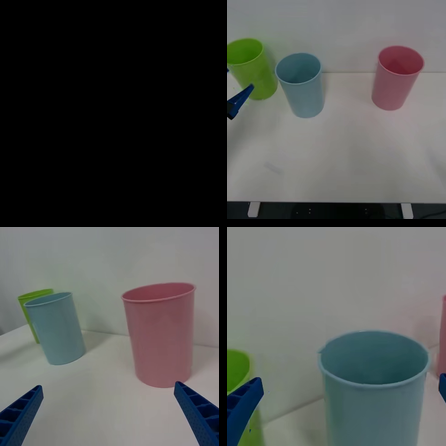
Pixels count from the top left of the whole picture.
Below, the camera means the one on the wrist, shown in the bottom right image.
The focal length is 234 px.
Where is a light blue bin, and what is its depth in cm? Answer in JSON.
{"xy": [372, 410], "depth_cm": 28.9}
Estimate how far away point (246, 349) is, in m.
0.448
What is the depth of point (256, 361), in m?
0.466
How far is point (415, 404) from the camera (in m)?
0.314
